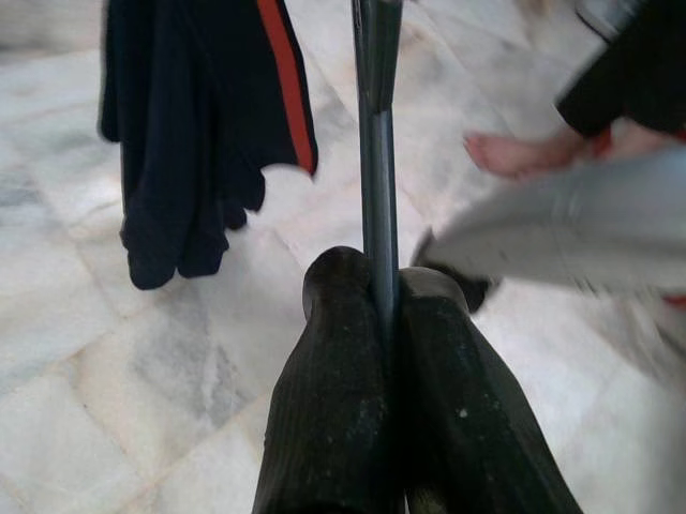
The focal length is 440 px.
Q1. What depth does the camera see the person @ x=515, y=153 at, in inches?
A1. Estimated at 36.5 in.

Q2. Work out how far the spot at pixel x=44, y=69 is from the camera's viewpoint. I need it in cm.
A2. The depth is 85.2 cm.

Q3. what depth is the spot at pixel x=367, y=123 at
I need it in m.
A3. Depth: 0.084 m.

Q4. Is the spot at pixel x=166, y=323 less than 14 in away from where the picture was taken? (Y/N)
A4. N

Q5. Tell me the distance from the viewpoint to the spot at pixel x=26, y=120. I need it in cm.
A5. Roughly 81.8 cm from the viewpoint.

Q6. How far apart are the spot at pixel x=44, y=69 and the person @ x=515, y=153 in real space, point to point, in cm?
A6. approx 97.5 cm

